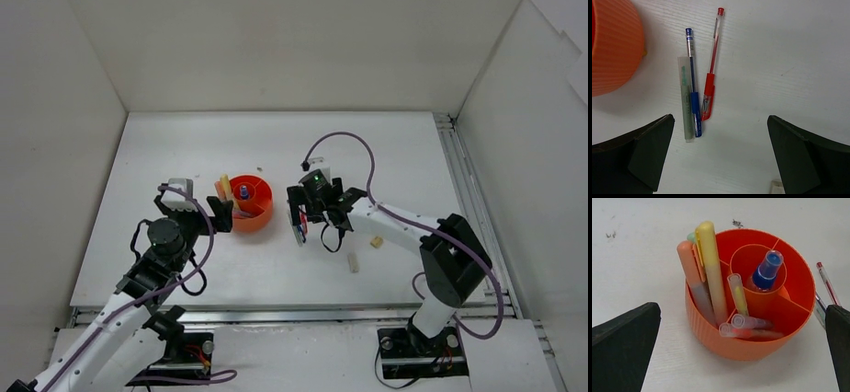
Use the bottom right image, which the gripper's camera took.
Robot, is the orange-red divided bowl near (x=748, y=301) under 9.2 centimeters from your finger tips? no
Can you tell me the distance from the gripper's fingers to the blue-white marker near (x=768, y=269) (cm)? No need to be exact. 11
